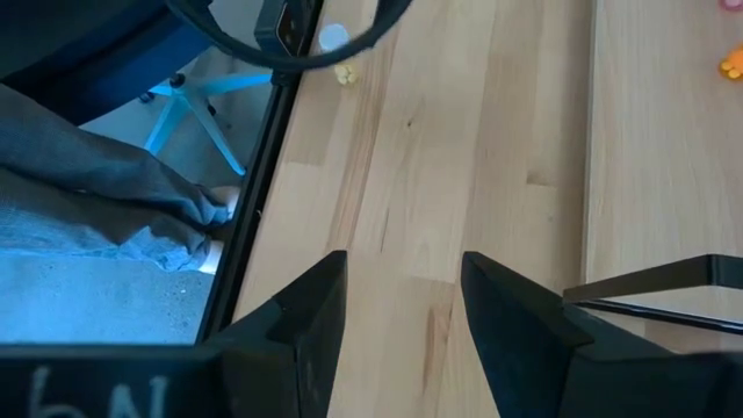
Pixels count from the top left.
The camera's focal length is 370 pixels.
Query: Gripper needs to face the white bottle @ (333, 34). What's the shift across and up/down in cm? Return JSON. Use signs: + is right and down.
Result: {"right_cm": -4.5, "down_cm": -8.4}
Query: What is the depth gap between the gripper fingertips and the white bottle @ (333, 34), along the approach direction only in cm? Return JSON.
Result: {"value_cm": 27.5}
